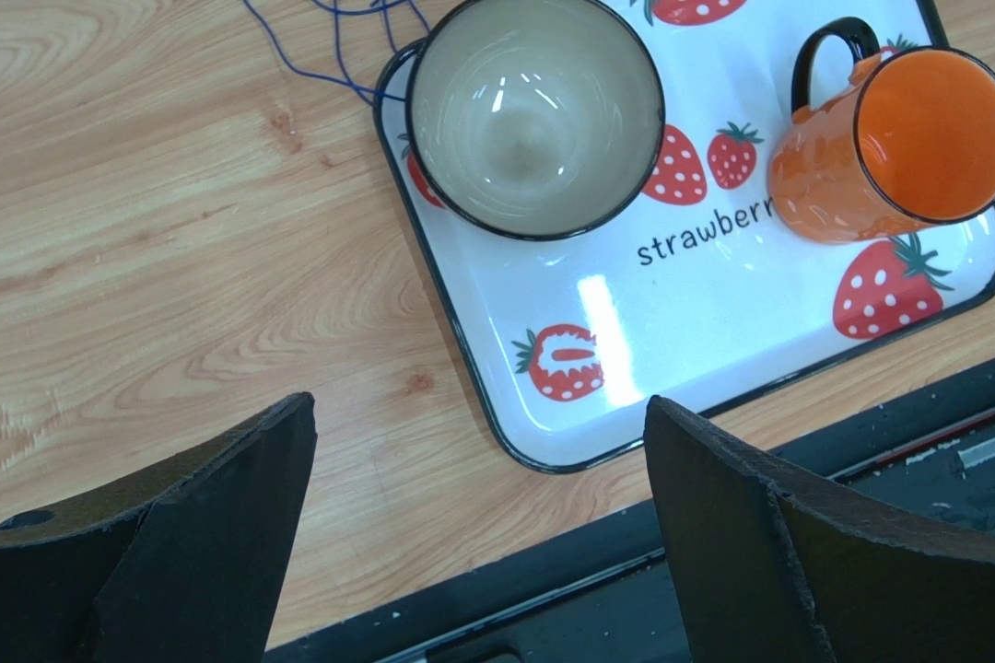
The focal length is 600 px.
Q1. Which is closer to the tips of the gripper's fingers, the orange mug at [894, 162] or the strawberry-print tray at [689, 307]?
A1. The strawberry-print tray.

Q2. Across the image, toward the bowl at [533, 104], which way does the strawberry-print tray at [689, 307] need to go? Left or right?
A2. Left.

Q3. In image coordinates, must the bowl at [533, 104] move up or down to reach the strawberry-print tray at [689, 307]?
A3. Down.

